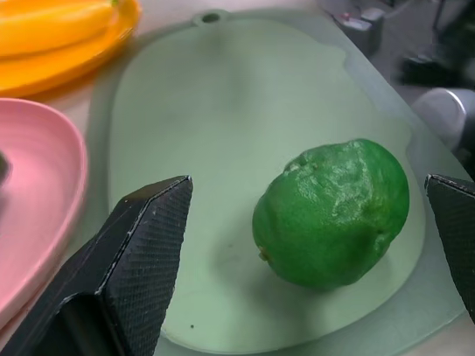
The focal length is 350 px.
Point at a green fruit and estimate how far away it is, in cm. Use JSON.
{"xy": [327, 219], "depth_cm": 11.7}
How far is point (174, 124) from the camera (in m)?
0.23
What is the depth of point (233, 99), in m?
0.24
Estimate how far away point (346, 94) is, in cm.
23.9
